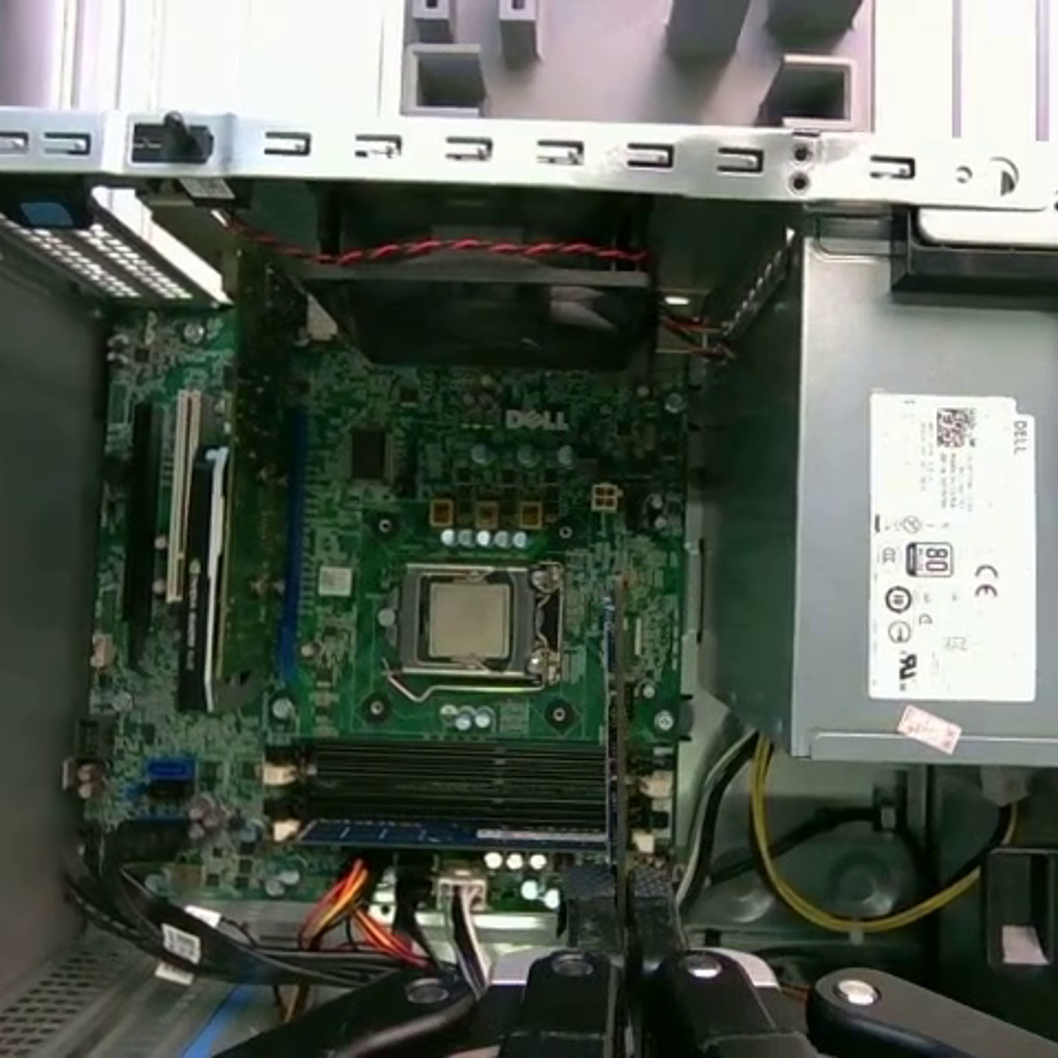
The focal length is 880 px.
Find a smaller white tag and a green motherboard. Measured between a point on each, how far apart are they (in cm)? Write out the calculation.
Smaller white tag: pixel (920, 726), depth ≈ 21.9 cm
Green motherboard: pixel (391, 605), depth ≈ 35.9 cm
Offset in the image plane ≈ 16.1 cm
Depth offset = 35.9 - 21.9 = 14.0 cm
Straight-line distance = √(offset in the image plane² + depth offset²) = √(16.1² + 14.0²) = 21.3 cm
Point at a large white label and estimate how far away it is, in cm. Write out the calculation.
Position in the image: (953, 457)
Edges: (952, 397), (952, 699)
Span in pixels = 699 - 397 = 302 px
Real span ≈ 7.7 cm
Depth = focal length × real span / span in pixels = 880 × 7.7 / 302 = 22.4 cm
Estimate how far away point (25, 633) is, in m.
0.319
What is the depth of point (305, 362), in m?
0.365
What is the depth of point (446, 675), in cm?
35.7
